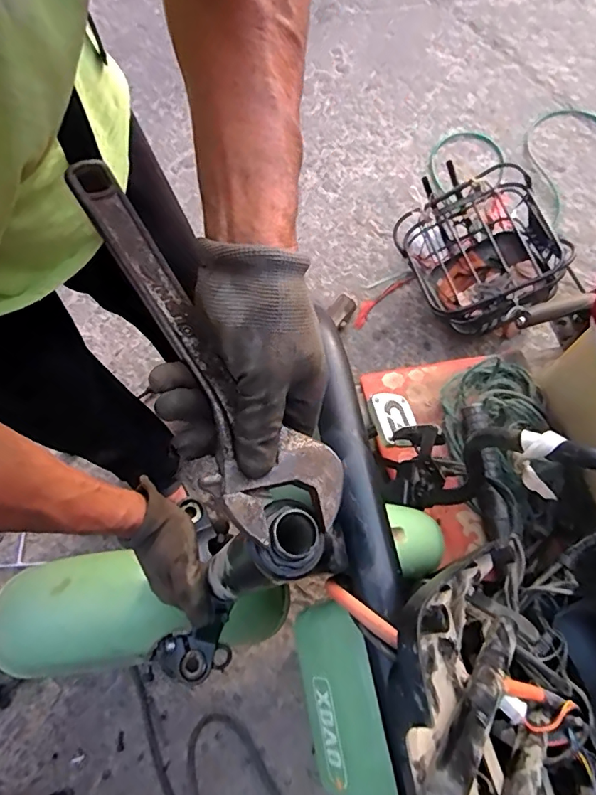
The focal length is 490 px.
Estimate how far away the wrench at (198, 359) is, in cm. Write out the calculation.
Opposite edges: (67, 179), (335, 520)
Physical size across the view ≈ 27.5 cm
Apparent size = √((335 - 67)² + (520 - 179)²) = 434 px
Distance = focal length · physical size / apparent size = 490 · 27.5 / 434 = 31.0 cm
